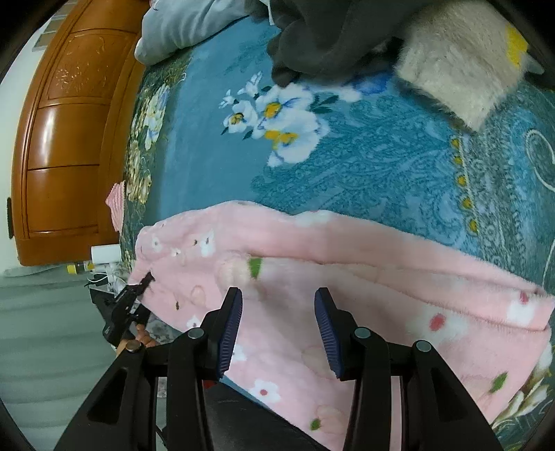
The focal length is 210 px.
**Tell me the distance from the viewpoint to the small pink striped cloth near 116,205. In mm, please. Answer in a sentence.**
The z-distance from the camera to the small pink striped cloth near 116,205 is 665mm.

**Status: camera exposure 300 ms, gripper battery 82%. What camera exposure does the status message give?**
The camera exposure is 300 ms.

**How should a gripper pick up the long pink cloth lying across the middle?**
Pinch a fold and lift gently.

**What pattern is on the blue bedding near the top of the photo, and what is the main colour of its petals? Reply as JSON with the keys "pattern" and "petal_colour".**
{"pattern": "floral", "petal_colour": "white"}

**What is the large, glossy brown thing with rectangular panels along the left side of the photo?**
It looks like the wooden headboard or end panel of a bed.

